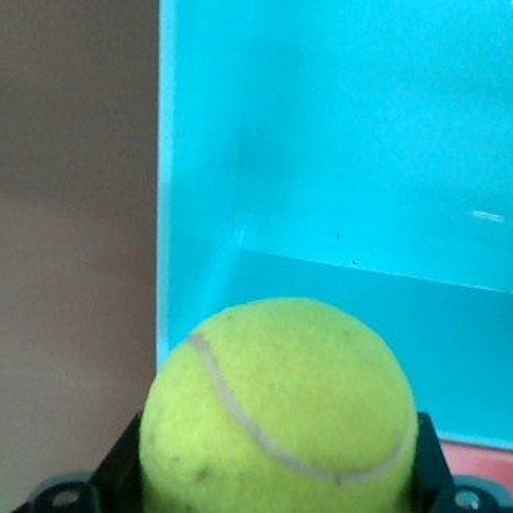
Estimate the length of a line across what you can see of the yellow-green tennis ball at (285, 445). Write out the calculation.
Actual size ≈ 5.9 cm
Edge pixels: (139, 445), (414, 445)
Size in the image = 414 - 139 = 275 px
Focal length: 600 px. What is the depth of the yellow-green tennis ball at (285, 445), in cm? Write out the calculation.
Depth = focal length * actual size / size in the image = 600 * 5.9 / 275 = 12.9 cm
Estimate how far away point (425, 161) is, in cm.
30.7
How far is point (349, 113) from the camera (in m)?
0.294
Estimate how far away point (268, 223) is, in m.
0.329
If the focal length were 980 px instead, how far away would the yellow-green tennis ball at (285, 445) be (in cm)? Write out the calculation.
Depth = focal length * actual size / size in the image = 980 * 5.9 / 275 = 21.0 cm
